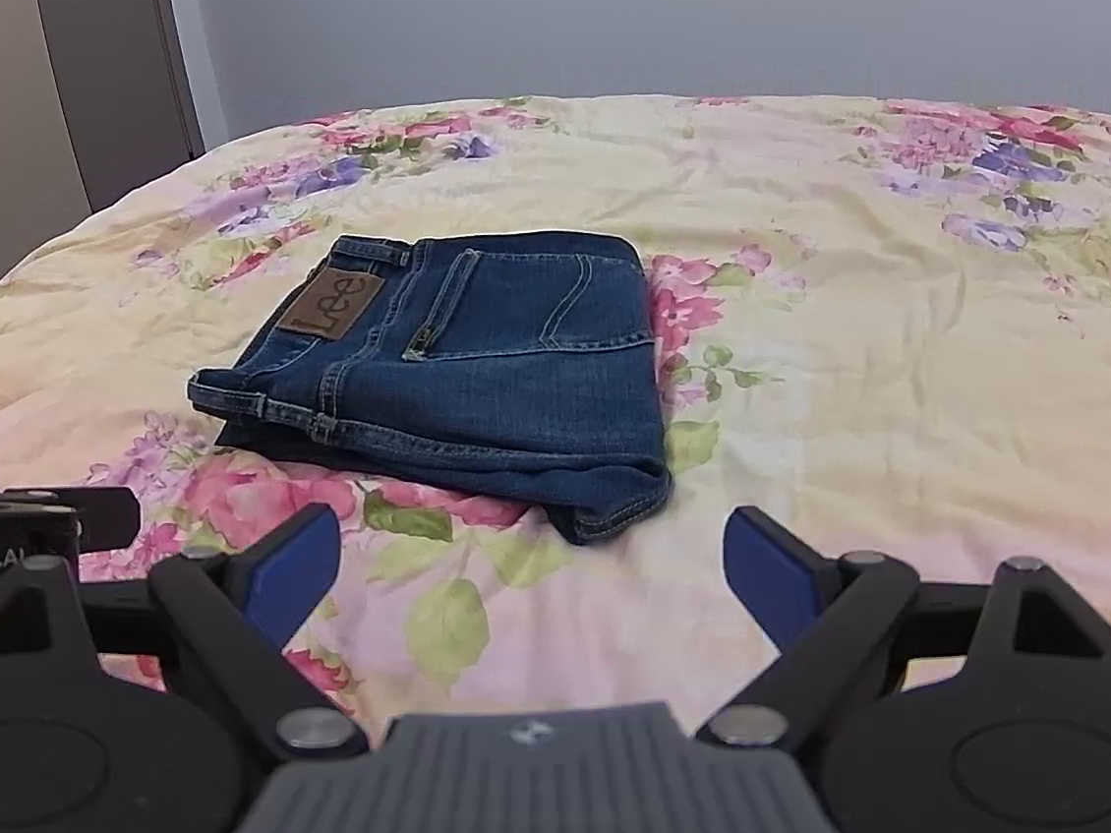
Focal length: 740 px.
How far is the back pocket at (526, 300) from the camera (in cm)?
46.9
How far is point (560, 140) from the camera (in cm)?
87.4
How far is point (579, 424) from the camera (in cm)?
37.2
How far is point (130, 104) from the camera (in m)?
2.610
